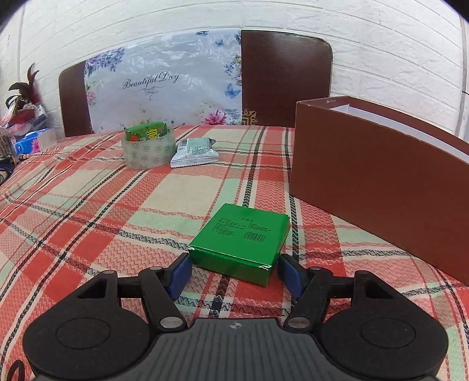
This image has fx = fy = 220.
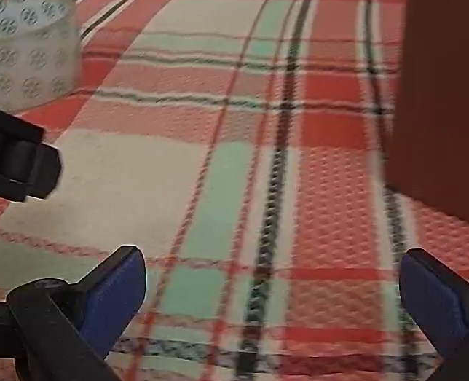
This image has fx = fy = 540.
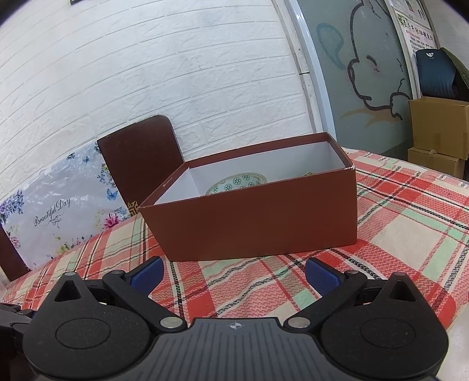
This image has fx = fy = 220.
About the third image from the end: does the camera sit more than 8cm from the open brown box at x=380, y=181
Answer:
Yes
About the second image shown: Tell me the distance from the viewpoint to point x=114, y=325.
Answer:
11.1cm
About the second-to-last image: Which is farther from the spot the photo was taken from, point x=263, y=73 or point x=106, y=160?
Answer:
Point x=263, y=73
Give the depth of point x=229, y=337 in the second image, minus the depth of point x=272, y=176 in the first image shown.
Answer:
-10.3cm
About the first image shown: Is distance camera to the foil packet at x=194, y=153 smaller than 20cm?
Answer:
No
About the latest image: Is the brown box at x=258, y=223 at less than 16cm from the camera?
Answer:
No
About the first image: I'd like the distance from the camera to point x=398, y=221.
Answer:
15.3cm
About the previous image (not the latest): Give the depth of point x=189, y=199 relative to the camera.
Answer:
21.8cm
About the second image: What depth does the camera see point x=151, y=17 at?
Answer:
37.9cm
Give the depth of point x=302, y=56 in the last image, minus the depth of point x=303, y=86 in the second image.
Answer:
29.2cm
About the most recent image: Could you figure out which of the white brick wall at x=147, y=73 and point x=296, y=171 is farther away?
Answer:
The white brick wall at x=147, y=73
